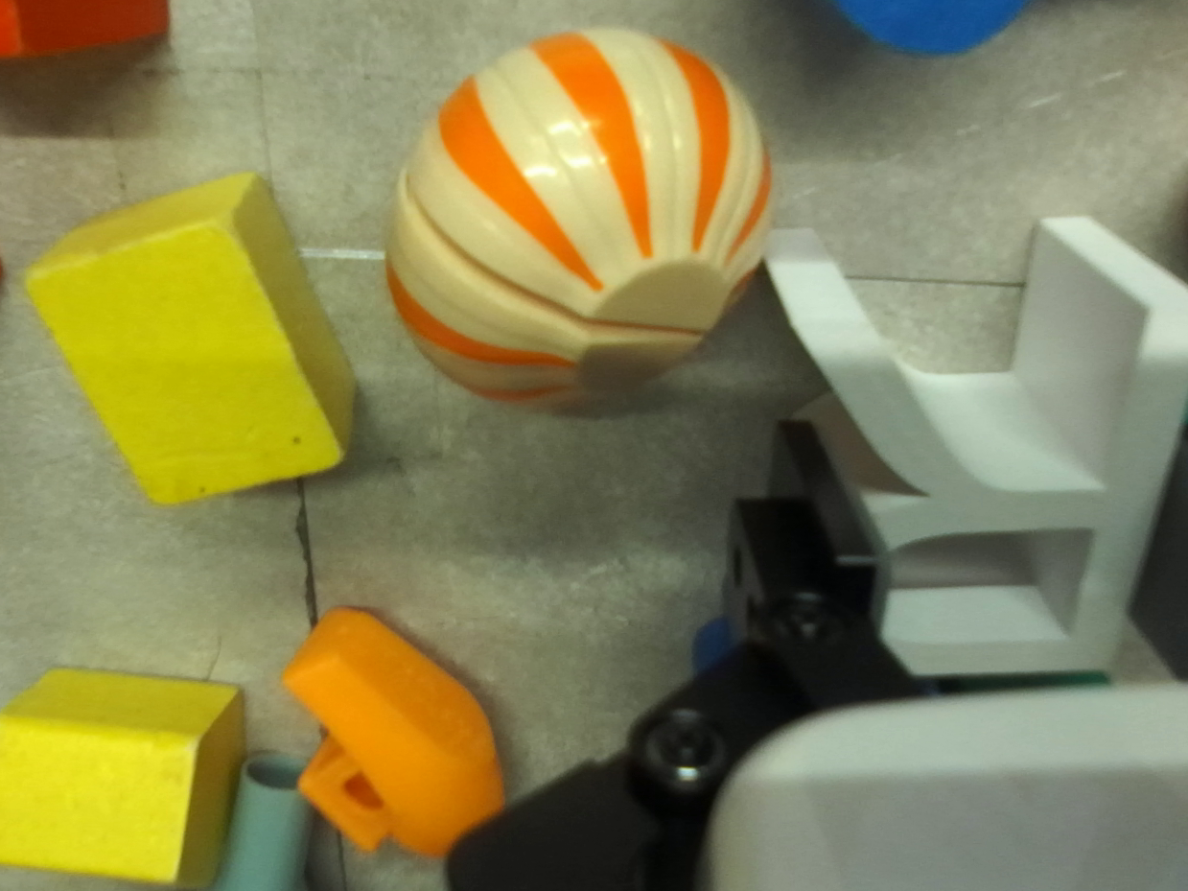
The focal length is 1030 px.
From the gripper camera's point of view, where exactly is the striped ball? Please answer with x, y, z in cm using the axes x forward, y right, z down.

(12.4, 0.1, -2.9)

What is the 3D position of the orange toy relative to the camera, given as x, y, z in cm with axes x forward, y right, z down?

(19.8, -3.3, 5.3)

